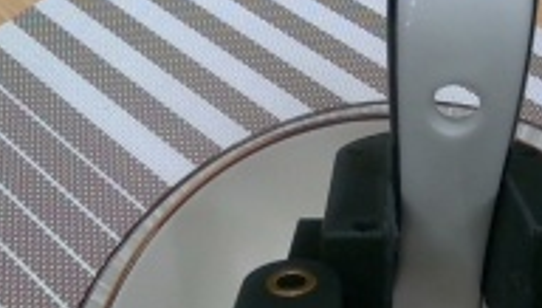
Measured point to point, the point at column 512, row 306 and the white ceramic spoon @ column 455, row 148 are 2 cm apart.
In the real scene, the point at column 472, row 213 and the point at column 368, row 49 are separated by 17 cm, point to point.
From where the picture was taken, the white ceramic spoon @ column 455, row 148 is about 8 cm away.
